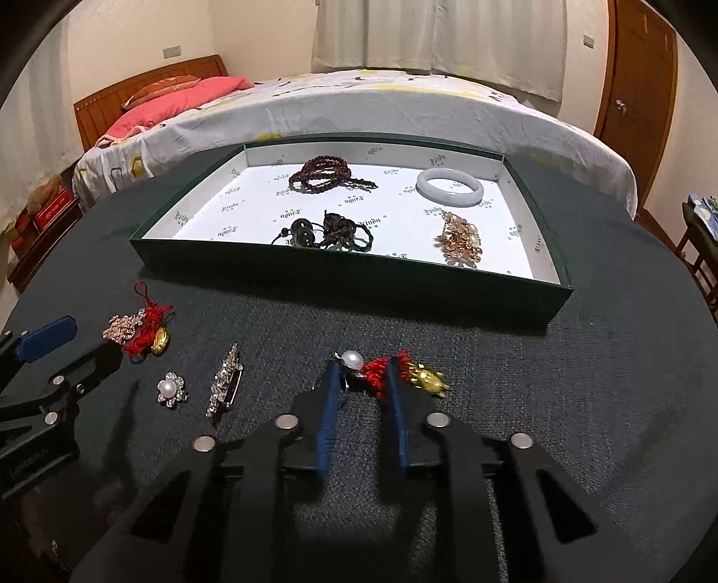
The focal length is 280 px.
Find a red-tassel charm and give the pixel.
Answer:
[382,372]

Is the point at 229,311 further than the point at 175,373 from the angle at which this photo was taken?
Yes

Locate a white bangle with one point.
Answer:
(450, 187)

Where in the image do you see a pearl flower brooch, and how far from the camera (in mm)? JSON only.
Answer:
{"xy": [170, 389], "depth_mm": 119}

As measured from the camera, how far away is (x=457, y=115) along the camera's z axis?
0.401 metres

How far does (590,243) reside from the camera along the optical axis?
205 millimetres

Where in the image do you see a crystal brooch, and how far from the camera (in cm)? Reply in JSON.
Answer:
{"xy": [224, 385], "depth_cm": 11.9}

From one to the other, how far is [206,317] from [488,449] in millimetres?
170

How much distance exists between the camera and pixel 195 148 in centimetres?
53.7

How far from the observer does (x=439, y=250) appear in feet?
0.627

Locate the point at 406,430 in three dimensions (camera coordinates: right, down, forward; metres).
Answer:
(0.013, 0.038, 0.074)

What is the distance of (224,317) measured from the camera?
15.9 centimetres

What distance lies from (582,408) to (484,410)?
0.212ft

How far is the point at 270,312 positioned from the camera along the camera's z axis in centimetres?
16.0

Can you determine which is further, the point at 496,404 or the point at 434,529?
the point at 496,404

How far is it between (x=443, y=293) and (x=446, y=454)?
9.7 cm

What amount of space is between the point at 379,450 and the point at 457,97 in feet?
1.795

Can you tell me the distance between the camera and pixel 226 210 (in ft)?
0.802

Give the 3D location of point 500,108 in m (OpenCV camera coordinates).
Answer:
(0.255, -0.357, 0.369)

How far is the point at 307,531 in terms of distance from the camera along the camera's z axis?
84 millimetres

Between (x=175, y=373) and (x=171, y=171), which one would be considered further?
(x=171, y=171)

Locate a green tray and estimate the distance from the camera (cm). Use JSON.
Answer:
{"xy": [350, 280], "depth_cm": 15.2}

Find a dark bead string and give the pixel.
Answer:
(327, 172)
